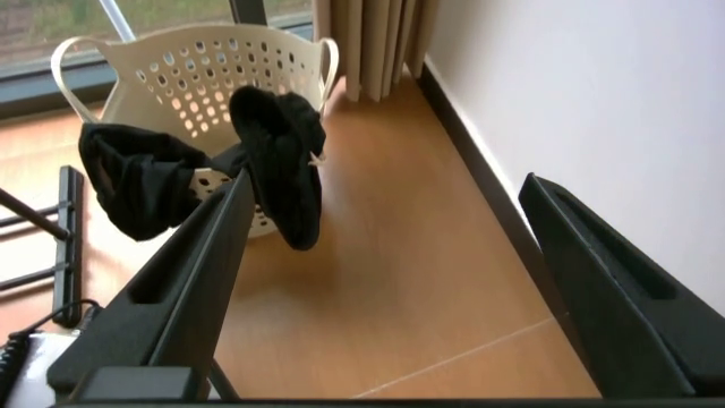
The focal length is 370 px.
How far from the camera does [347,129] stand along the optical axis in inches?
45.58

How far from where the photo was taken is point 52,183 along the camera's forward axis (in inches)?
35.81

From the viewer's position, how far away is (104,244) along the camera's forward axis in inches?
32.82

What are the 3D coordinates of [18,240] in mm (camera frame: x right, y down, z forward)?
(-778, 80, 825)

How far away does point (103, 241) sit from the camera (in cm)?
83.7

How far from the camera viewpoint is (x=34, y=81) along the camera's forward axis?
1.068 meters

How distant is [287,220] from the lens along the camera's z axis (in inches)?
26.47

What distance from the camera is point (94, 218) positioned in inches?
34.46

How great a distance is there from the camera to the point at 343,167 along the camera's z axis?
107.5 centimetres

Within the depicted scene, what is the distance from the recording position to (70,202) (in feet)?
2.864
